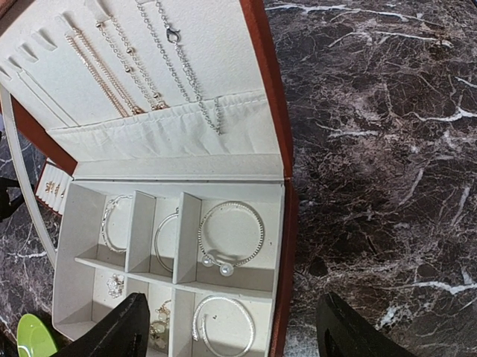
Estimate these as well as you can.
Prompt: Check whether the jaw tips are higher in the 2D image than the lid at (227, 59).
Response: No.

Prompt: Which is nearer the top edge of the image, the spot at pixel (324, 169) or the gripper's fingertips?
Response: The spot at pixel (324, 169) is nearer the top of the image than the gripper's fingertips.

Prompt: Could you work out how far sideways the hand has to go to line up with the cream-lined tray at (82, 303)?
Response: About 0.174 m to the left, I think.

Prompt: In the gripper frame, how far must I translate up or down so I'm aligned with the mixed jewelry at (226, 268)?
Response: For the arm to point straight at the mixed jewelry at (226, 268), its up/down shift in the gripper frame is 0.068 m down.

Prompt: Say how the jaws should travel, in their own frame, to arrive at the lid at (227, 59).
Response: Travel 0.003 m to the left, 0.090 m up and 0.070 m forward.

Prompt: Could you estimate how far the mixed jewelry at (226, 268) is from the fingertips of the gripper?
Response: About 0.114 m.

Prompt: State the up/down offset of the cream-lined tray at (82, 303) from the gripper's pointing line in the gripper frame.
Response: 0.145 m down in the tool frame.

